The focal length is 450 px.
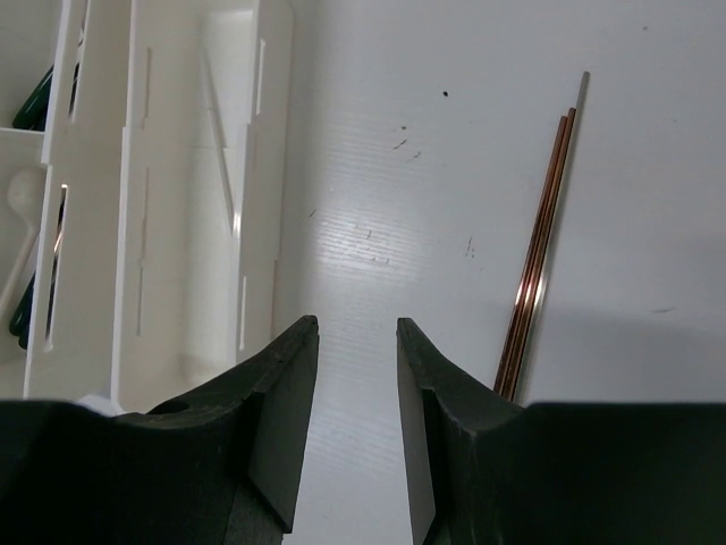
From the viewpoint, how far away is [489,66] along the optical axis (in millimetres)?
293

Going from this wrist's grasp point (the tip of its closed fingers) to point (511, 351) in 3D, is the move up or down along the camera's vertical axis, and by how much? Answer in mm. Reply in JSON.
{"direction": "down", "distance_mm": 35}

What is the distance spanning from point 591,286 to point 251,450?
0.851 feet

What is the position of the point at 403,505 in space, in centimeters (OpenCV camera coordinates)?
(2.1, 16.8, 31.4)

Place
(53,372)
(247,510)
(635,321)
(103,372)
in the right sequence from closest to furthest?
(247,510) < (635,321) < (53,372) < (103,372)

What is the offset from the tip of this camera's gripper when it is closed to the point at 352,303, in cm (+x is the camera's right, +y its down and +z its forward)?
(-0.9, 0.6, 17.3)

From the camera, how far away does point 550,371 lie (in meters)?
0.286

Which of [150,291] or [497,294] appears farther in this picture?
[150,291]

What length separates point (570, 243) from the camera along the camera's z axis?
0.924 ft

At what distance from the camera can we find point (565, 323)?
0.928 feet

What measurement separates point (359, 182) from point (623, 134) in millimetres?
172

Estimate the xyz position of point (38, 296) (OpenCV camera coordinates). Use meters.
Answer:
(-0.217, 0.018, 0.284)

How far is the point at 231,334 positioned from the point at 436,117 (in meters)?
0.198

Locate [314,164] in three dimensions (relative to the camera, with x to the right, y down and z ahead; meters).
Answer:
(-0.043, -0.077, 0.328)

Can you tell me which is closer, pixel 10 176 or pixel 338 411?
pixel 338 411

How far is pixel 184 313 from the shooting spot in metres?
0.357

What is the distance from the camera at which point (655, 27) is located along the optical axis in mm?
266

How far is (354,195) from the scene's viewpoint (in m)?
0.320

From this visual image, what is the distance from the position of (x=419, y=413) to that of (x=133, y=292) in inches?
11.47

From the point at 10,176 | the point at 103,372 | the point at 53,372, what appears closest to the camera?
the point at 53,372

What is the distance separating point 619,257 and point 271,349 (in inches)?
9.55

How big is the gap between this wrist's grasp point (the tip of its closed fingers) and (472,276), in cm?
16.7

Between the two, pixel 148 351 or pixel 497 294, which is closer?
pixel 497 294

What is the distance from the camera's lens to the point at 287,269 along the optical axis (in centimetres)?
33.6

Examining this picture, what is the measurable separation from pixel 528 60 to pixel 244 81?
206mm

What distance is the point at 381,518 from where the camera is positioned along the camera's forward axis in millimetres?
319

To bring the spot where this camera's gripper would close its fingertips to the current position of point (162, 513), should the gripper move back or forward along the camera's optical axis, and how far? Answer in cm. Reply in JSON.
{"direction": "back", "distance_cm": 9.8}
